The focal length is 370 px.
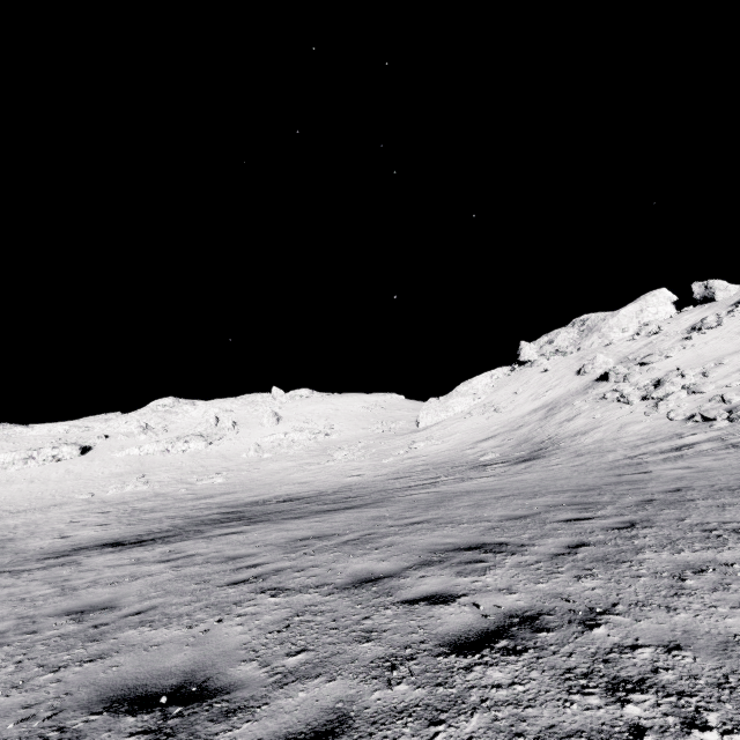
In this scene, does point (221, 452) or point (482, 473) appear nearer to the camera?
point (482, 473)

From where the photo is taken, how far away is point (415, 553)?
5648 mm

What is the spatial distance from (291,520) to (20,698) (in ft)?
31.7

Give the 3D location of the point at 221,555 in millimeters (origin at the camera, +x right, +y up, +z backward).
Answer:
(-3263, -4075, -8125)

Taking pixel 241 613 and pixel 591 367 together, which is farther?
pixel 591 367

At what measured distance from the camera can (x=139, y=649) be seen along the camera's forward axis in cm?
364

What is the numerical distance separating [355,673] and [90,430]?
235 ft

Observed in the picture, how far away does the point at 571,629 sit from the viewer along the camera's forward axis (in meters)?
2.78

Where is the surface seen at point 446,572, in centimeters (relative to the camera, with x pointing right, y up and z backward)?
(94, -249, -454)

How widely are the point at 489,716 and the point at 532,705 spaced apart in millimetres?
248

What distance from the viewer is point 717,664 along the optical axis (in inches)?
85.5

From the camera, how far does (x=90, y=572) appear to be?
28.7 feet

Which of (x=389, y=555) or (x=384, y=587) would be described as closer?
(x=384, y=587)

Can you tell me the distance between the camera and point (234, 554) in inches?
315

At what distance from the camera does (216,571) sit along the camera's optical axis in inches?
262

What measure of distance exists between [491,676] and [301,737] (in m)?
1.20

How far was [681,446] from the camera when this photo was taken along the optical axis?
52.0 ft

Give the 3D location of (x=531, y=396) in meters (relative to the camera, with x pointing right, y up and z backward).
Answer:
(17.30, -2.79, -39.69)

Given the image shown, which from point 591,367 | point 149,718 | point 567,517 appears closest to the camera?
point 149,718

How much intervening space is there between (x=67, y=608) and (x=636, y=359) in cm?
3946

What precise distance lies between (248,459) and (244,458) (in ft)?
2.71

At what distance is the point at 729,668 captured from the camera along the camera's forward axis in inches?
83.5

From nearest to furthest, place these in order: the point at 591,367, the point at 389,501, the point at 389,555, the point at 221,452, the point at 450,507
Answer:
the point at 389,555 → the point at 450,507 → the point at 389,501 → the point at 591,367 → the point at 221,452
